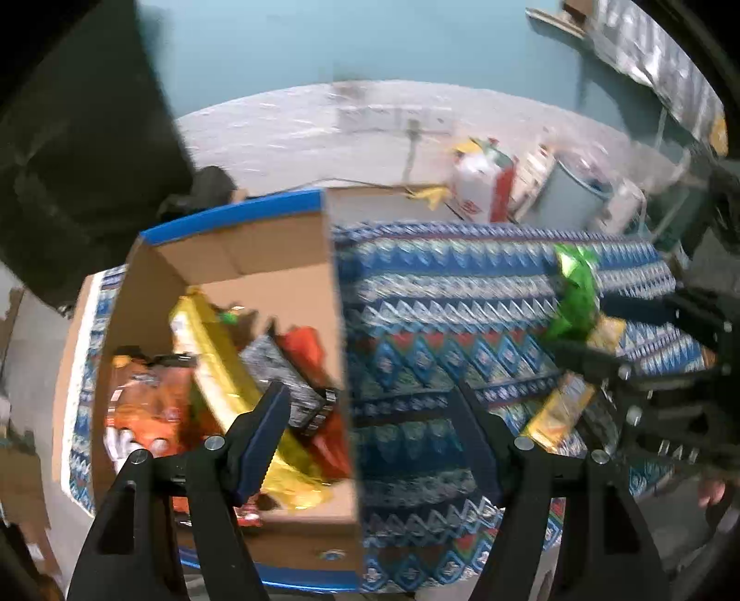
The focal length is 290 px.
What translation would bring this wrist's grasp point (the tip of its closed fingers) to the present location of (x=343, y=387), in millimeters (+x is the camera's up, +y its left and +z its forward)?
(-7, 13, 23)

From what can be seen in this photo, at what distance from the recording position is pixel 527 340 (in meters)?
0.293

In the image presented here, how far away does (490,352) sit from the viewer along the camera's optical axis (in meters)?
0.283

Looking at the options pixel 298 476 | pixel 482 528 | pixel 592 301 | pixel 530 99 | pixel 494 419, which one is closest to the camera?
pixel 494 419

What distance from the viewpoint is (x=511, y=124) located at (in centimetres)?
65.6

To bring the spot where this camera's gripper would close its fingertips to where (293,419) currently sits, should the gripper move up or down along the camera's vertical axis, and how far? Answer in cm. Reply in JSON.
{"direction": "down", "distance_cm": 4.7}

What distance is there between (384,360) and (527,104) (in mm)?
878

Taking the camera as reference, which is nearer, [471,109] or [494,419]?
[494,419]

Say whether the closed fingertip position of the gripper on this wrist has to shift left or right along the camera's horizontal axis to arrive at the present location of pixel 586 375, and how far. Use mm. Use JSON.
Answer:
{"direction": "right", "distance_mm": 108}

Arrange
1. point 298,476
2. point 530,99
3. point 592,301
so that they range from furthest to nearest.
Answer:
point 530,99 → point 592,301 → point 298,476

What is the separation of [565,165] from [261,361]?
92.2 cm

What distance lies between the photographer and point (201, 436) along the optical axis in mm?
203

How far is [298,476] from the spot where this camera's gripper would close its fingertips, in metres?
0.094

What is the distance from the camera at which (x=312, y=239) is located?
0.289m

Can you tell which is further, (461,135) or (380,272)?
(461,135)

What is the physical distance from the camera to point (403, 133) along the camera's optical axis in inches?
28.41

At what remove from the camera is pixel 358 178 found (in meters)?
0.872

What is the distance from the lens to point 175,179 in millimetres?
642

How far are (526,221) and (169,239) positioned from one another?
1.036 m

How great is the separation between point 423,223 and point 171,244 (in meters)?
0.304

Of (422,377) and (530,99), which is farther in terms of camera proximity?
(530,99)

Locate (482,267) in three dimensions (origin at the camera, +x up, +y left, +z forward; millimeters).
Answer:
(55, -141, 328)

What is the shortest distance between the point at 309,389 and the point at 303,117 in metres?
0.771

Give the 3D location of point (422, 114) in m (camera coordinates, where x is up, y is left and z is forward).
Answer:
(0.568, -0.154, 0.663)

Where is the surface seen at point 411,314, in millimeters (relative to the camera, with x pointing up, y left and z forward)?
(-2, -44, 286)

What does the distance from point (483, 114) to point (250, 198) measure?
0.819m

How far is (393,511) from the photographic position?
0.197m
